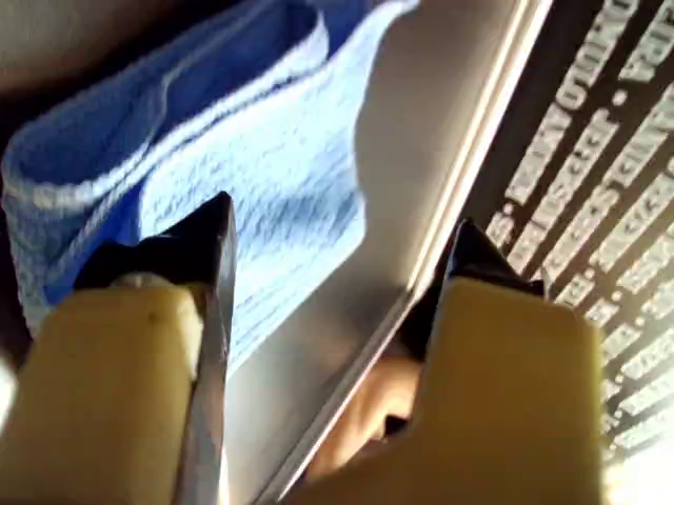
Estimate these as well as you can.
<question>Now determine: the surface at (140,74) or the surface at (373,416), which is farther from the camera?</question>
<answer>the surface at (373,416)</answer>
